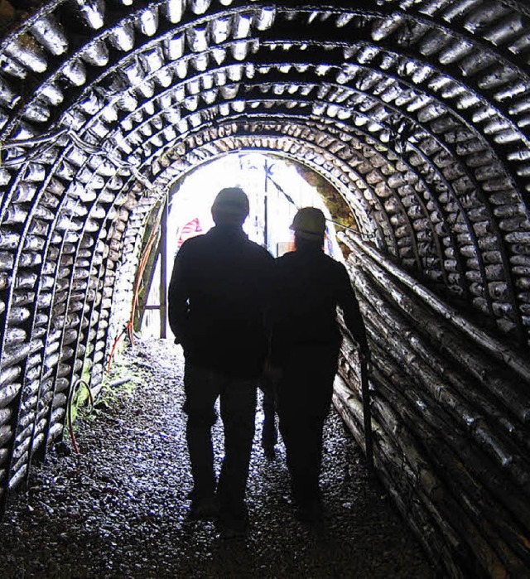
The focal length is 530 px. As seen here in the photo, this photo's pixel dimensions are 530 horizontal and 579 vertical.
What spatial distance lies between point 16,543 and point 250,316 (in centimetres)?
242

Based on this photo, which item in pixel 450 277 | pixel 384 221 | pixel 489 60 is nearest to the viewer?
pixel 489 60

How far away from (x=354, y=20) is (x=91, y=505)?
454 centimetres

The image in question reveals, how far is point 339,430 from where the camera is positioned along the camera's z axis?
6.43m

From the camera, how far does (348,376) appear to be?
23.8 ft

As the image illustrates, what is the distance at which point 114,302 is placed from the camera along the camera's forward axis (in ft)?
24.6

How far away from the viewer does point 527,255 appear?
4.94 metres

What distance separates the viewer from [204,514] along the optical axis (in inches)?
160

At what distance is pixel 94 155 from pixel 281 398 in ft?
8.49

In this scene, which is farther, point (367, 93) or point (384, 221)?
point (384, 221)

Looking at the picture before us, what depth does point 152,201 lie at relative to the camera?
8148 mm

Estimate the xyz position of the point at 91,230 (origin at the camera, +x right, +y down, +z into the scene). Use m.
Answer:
(-1.84, -0.62, 5.66)

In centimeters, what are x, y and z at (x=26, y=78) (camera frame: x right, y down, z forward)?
(-134, -119, 301)

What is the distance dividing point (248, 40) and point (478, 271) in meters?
3.45

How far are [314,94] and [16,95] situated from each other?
3.69 m

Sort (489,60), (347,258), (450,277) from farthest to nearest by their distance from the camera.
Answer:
(347,258), (450,277), (489,60)

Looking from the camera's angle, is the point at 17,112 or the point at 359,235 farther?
the point at 359,235

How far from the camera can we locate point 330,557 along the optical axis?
3854 millimetres

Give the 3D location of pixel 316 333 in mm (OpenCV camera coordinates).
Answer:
(393, 333, 4059)

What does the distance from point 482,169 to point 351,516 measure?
3399 mm

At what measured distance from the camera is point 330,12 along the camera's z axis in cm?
379

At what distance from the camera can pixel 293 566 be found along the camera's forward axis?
3.74 meters

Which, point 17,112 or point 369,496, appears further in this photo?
point 369,496
